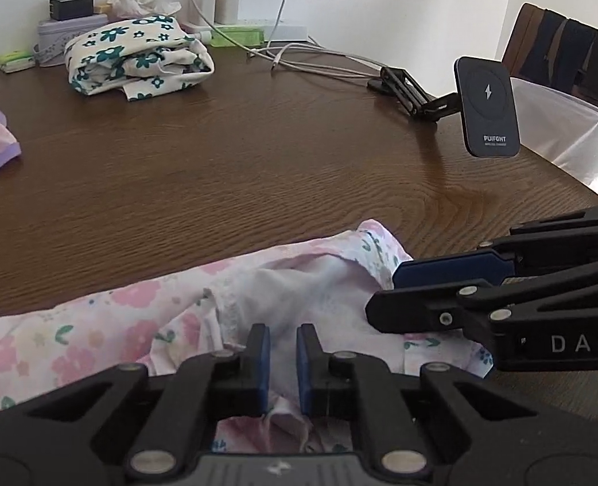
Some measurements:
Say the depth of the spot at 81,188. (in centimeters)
Approx. 25.9 cm.
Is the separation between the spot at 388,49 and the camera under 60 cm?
No.
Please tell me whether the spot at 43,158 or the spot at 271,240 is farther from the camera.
The spot at 43,158.
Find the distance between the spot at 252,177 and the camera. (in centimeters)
Approx. 29.5 cm.
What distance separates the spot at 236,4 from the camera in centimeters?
Approx. 61.6 cm.
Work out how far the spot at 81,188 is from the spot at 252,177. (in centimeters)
Approx. 12.0 cm.
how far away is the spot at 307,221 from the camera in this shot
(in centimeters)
Approx. 26.1 cm.
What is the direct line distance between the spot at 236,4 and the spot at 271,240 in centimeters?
Approx. 54.5 cm.
